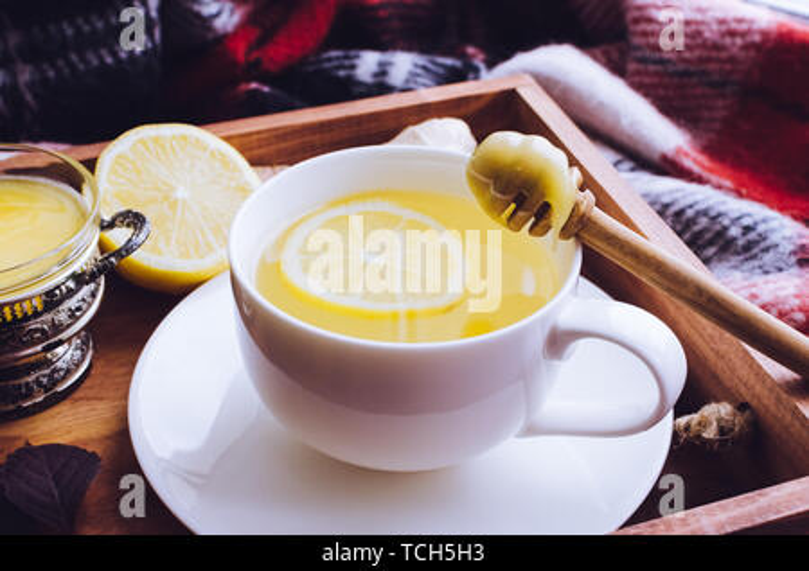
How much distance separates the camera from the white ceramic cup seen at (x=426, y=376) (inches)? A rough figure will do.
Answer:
roughly 12 inches
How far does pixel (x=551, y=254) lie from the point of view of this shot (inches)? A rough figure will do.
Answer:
roughly 14 inches
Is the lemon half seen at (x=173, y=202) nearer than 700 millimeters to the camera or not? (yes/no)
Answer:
yes
